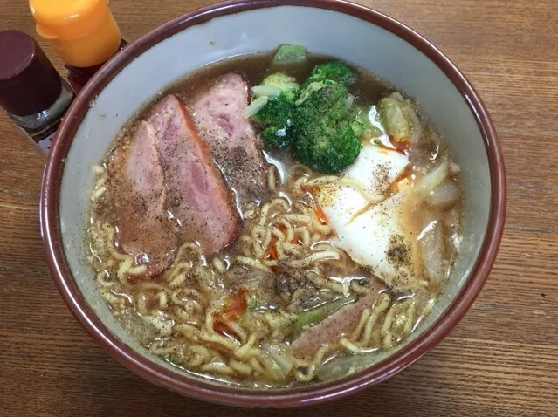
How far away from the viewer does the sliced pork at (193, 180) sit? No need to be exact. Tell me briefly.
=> 34 cm or so.
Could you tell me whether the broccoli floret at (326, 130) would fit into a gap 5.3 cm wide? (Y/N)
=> Y.
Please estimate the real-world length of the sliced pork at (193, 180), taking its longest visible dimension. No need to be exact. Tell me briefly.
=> Around 7 cm long.
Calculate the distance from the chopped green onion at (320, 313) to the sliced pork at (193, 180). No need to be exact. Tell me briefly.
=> About 8 cm.
